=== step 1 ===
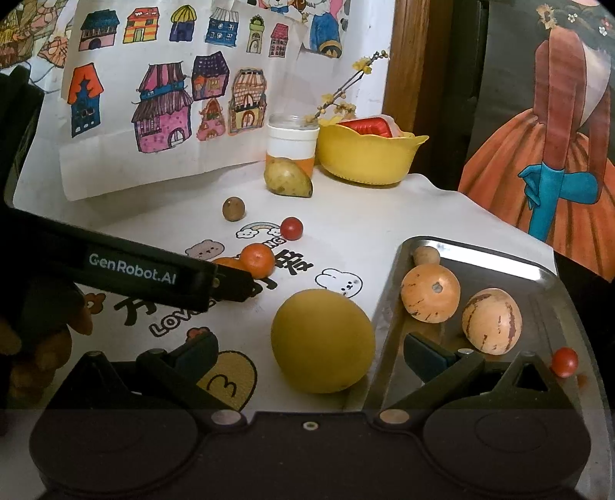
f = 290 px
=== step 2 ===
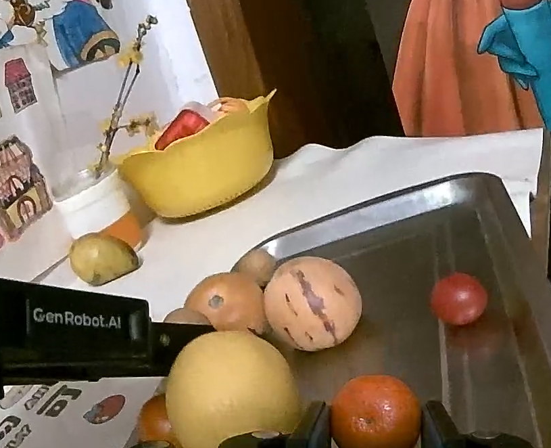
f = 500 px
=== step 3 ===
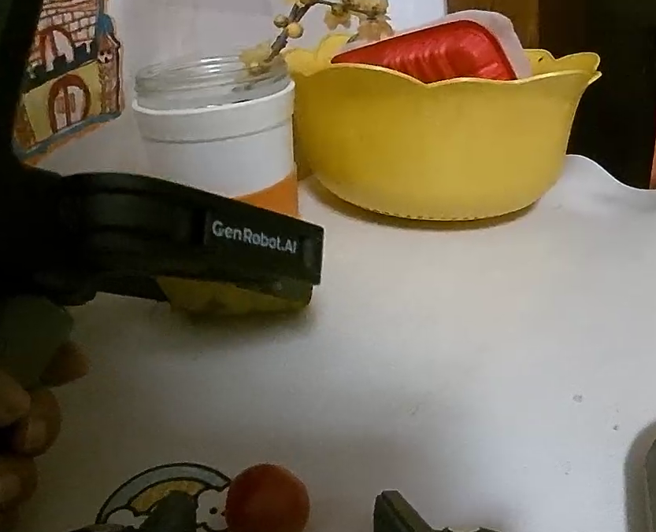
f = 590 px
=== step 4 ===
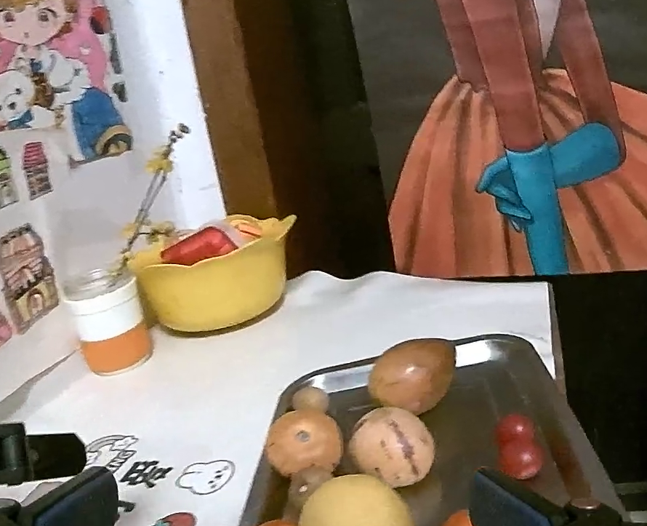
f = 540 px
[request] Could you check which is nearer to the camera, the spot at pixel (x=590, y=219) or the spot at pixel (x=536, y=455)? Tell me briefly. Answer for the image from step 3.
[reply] The spot at pixel (x=536, y=455) is nearer.
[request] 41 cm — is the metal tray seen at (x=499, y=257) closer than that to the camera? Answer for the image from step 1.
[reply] Yep
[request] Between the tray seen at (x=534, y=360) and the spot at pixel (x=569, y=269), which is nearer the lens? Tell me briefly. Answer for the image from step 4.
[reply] The tray seen at (x=534, y=360) sits closer.
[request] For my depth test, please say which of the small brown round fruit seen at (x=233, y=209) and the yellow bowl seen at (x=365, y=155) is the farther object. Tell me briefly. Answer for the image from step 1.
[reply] The yellow bowl.
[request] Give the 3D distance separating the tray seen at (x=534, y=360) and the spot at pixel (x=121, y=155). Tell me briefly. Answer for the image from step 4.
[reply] That's roughly 54.9 cm.
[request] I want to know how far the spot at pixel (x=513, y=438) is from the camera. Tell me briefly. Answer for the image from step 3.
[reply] 19.2 cm or so.
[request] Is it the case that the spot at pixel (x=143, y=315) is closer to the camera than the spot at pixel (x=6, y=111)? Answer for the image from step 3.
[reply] Nope
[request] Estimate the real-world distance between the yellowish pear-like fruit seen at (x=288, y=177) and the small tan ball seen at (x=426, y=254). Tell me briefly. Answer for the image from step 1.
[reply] Straight line: 21.3 cm.
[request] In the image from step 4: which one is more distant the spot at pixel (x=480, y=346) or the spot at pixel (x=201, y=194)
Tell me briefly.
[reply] The spot at pixel (x=201, y=194) is further away.
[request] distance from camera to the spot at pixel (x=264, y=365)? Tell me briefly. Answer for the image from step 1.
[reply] Depth: 16.9 cm.
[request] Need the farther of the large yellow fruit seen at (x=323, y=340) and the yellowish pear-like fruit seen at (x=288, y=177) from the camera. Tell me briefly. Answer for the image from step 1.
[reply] The yellowish pear-like fruit.
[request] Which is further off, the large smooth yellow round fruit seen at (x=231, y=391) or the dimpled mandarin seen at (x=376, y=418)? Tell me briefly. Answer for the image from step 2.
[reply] The large smooth yellow round fruit, by depth.
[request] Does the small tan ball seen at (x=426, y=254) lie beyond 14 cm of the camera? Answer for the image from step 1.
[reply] Yep
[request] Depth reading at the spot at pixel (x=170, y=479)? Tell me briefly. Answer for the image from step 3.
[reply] Close to 17.9 cm.
